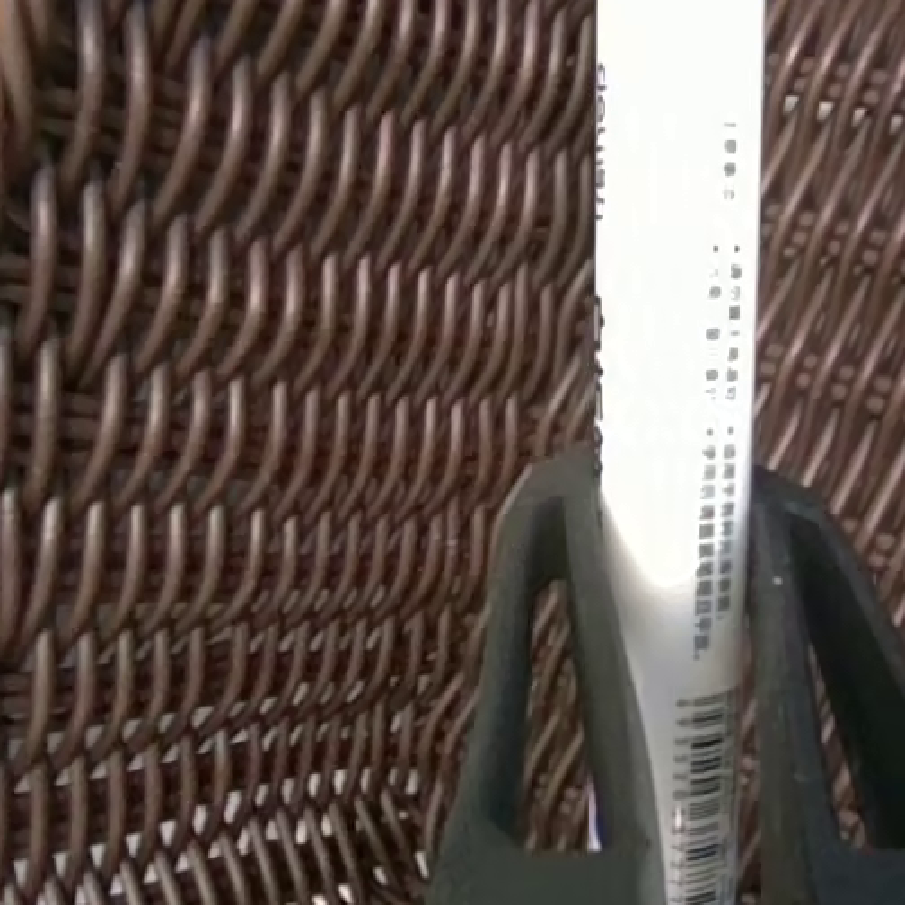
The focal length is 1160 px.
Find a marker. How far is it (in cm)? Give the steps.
Location: (672, 534)
Edges: (598, 447), (751, 449)
Size in pixels = √((751 − 598)² + (449 − 447)²) = 153 px
Actual size ≈ 1.5 cm
Distance = focal length × actual size / size in pixels = 1160 × 1.5 / 153 = 11.4 cm
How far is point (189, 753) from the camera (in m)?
0.182
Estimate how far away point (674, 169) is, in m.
0.105
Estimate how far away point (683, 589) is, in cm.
11.7
